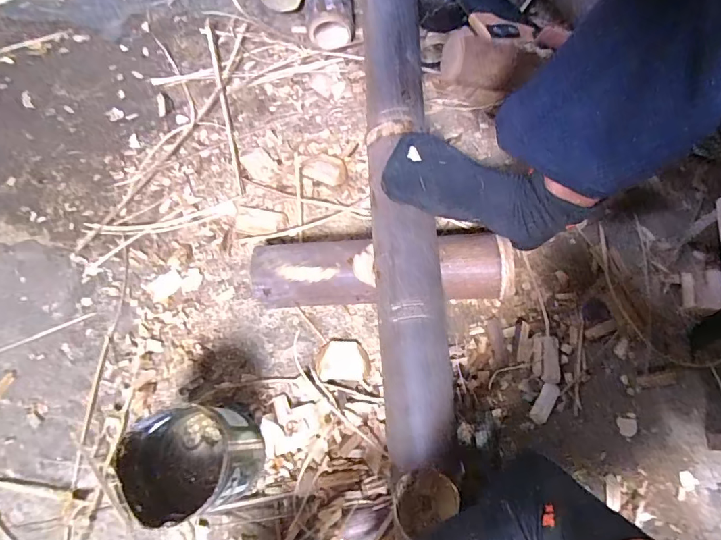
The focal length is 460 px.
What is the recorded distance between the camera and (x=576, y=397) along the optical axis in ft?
1.709

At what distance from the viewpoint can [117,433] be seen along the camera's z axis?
0.544 meters

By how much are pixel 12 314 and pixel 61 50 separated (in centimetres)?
41.3

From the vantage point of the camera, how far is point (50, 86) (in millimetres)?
722

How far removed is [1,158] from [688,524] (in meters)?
0.980

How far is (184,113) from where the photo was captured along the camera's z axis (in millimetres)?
689

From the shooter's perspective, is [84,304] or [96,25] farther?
[96,25]

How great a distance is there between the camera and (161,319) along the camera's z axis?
590 mm

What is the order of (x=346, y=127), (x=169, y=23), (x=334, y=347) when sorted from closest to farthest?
(x=334, y=347), (x=346, y=127), (x=169, y=23)

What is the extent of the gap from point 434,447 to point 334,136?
437 mm

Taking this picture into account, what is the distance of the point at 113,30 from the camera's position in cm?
75.6

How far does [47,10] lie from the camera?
0.761m

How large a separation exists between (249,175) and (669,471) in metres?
0.632

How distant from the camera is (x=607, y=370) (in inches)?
20.69

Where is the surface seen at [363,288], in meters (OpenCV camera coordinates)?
(0.005, 0.022, 0.538)

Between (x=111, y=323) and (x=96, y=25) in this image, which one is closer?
(x=111, y=323)

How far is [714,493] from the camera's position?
0.473 m

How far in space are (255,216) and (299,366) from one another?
0.676ft

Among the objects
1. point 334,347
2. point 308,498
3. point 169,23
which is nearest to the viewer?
point 308,498

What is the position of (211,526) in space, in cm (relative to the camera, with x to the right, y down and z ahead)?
(-15.7, 27.5, 51.0)

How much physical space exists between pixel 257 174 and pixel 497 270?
1.144ft

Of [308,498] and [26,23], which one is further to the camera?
[26,23]

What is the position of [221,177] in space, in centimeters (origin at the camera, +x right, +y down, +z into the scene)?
(-18.9, -12.8, 65.4)
